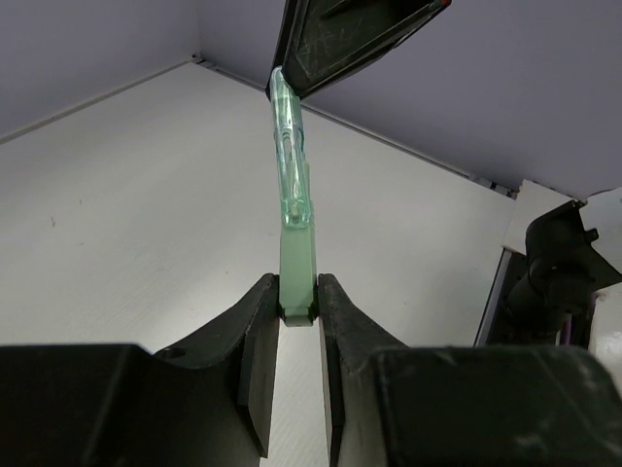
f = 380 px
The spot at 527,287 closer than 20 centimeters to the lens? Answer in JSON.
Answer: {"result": false}
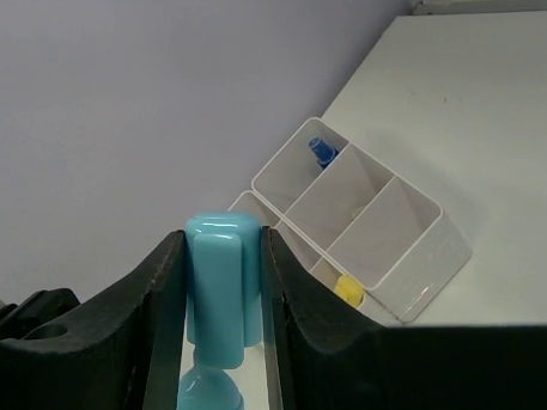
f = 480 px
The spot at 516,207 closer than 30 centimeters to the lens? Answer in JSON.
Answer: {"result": false}
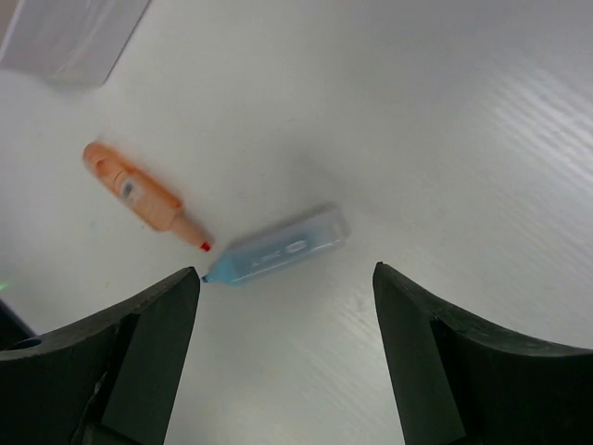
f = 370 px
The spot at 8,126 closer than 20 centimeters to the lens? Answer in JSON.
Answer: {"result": false}
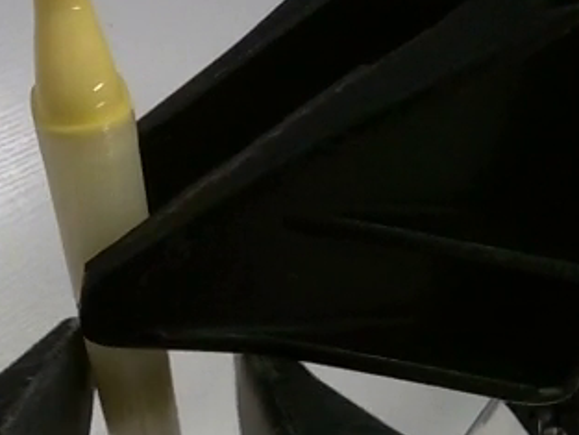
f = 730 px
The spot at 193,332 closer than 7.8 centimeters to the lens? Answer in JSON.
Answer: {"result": false}
